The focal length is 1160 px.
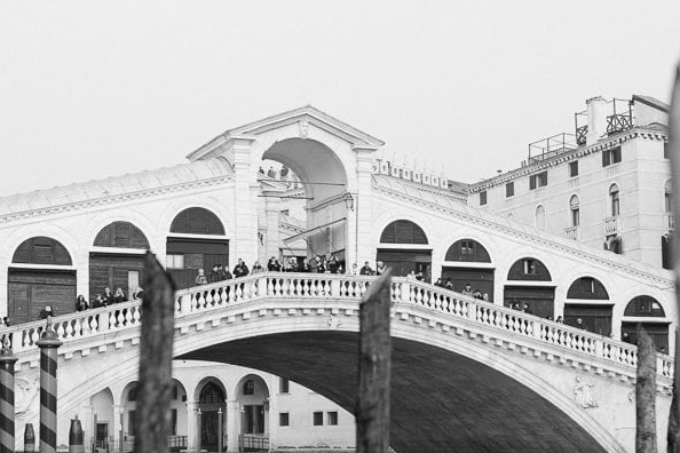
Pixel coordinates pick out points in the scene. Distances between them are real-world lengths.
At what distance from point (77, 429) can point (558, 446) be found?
1418 centimetres

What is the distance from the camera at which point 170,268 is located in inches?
914

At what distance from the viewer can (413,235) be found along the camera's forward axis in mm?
26181

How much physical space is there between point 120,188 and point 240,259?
2800 mm

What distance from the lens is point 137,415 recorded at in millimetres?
3136

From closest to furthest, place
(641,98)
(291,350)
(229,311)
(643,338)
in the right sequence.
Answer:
1. (643,338)
2. (229,311)
3. (291,350)
4. (641,98)

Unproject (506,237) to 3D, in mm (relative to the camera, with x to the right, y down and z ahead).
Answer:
(3854, 259, 26816)

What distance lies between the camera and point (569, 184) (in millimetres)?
34076

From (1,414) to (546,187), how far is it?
25824 millimetres

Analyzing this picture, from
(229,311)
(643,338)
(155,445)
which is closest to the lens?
(155,445)

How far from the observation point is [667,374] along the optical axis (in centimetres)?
2293

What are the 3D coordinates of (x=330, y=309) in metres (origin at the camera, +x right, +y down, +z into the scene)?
(-0.17, 1.47, 20.43)

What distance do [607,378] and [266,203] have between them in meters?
13.5

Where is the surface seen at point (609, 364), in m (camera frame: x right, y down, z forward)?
(5.21, 2.67, 22.22)

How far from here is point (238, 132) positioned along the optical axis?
2407cm

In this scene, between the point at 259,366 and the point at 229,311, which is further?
the point at 259,366

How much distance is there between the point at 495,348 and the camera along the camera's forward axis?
21625 mm

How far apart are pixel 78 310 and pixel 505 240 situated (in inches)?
423

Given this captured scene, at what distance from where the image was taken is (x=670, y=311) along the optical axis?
27.5m

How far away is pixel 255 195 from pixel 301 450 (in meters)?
16.0

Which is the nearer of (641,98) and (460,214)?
(460,214)

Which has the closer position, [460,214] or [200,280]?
[200,280]

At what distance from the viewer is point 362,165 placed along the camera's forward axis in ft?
83.5
